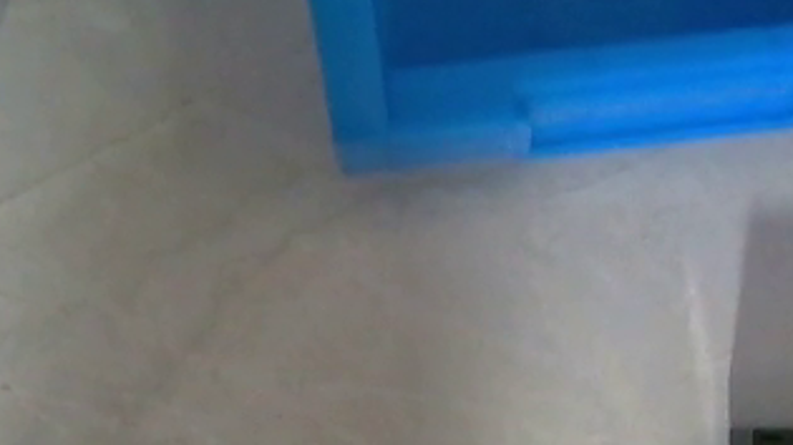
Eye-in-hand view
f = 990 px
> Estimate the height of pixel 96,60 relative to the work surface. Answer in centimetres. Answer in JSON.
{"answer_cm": 0}
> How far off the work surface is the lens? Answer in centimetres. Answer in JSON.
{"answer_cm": 26}
